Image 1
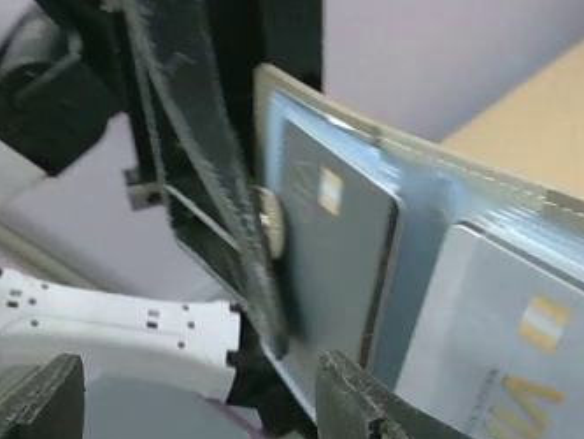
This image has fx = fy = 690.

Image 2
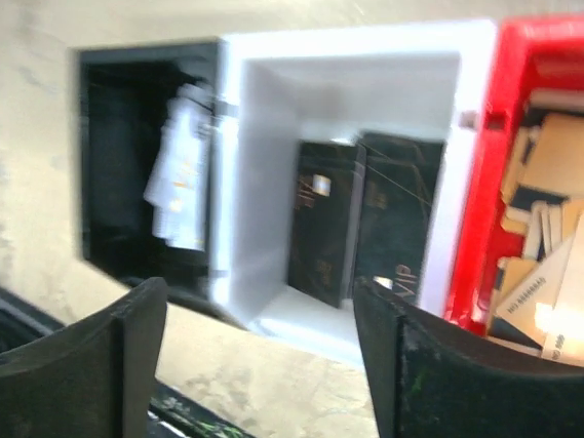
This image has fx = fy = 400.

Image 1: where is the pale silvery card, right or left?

right

